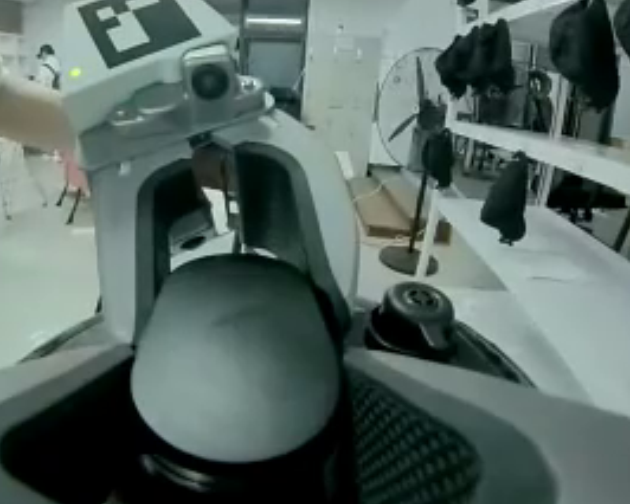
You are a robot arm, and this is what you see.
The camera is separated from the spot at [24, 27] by 364.3 centimetres.
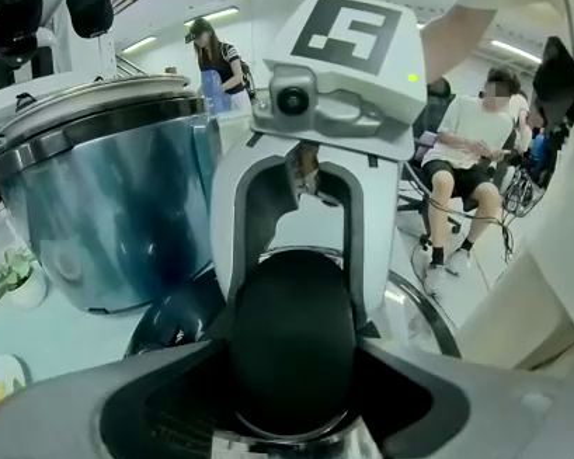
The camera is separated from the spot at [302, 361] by 8.6 centimetres.
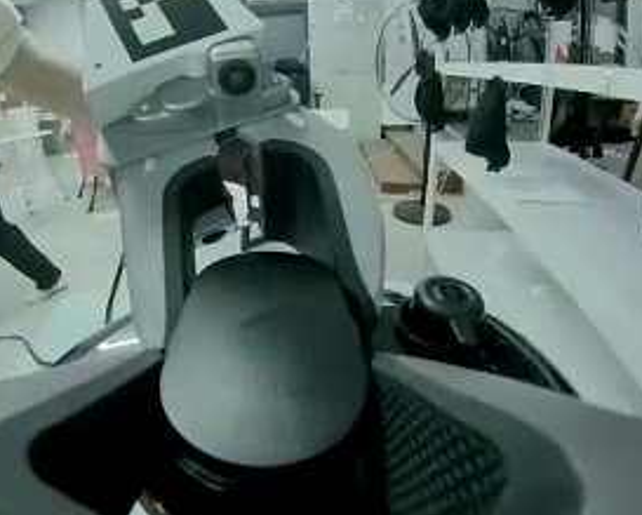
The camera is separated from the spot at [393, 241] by 223.6 centimetres.
